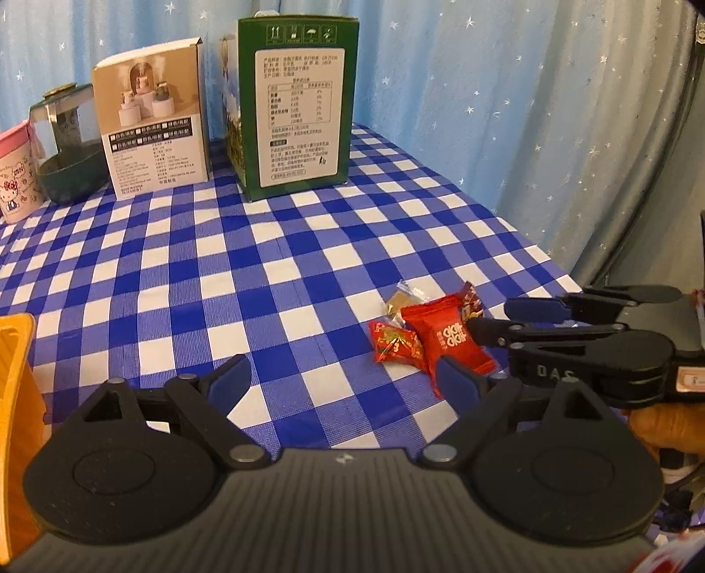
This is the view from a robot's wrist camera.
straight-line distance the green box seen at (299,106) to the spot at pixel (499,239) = 264 millimetres
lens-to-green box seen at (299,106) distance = 306 millimetres
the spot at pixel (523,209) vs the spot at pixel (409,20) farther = the spot at pixel (523,209)
